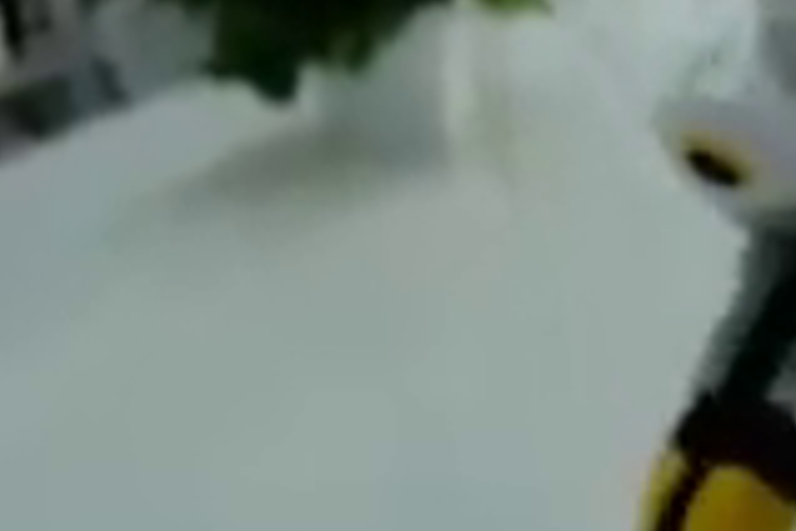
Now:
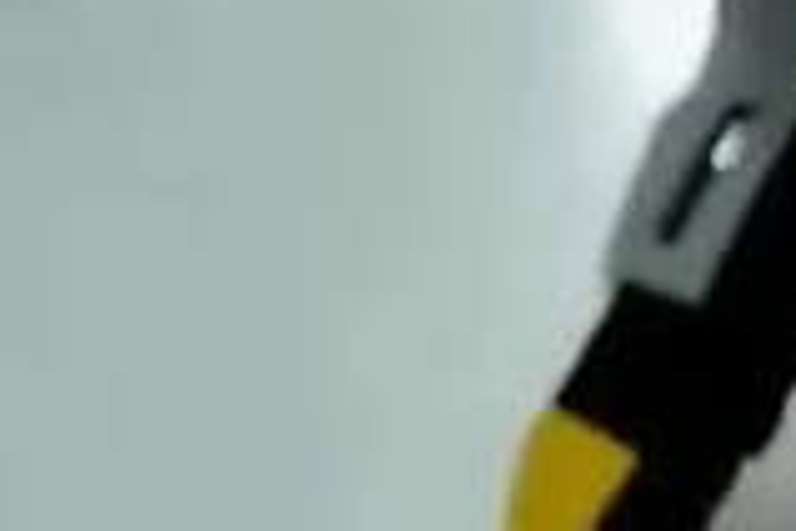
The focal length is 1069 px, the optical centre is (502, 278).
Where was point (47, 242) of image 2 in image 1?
[384, 444]
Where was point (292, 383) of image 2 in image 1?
[534, 523]
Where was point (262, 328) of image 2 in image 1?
[517, 494]
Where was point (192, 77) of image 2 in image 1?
[461, 324]
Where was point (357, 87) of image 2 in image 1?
[571, 331]
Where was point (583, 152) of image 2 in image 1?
hidden
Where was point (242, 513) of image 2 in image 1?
out of view
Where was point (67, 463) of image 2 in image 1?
out of view
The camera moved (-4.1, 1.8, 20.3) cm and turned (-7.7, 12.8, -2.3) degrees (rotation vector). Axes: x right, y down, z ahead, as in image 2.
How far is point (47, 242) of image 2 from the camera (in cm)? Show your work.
In image 1: (384, 444)
Lens distortion: too large to triangulate
Depth ≈ 28.0 cm
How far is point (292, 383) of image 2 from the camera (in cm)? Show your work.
In image 1: (534, 523)
Lens distortion: small
Without the rotation = (534, 523) rotated by (7.7, -12.8, 2.3) degrees = (287, 374)
Parallax in y = 374 - 383 = -9 px, too small to triangulate
Depth ≈ 22.6 cm
